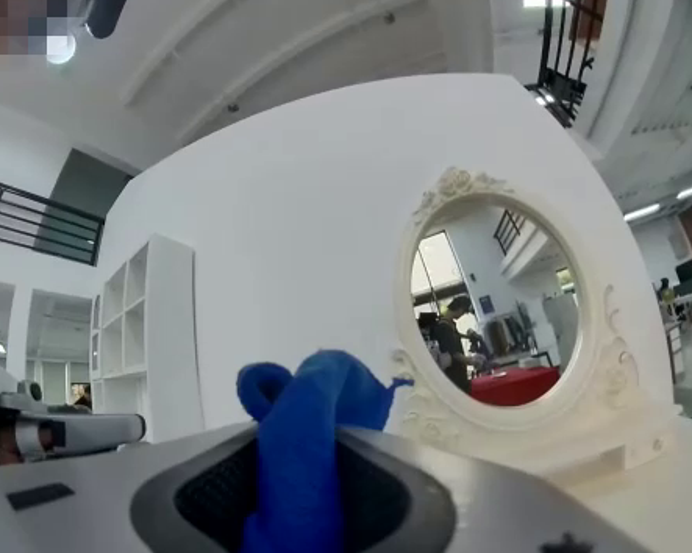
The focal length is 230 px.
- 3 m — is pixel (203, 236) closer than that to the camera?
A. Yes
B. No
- A. Yes
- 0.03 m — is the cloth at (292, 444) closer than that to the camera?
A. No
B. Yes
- A. No
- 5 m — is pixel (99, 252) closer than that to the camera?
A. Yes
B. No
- A. Yes
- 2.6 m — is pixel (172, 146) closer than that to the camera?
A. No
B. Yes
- A. No
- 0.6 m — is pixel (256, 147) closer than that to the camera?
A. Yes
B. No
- B. No
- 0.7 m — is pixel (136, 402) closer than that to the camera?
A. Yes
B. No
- B. No
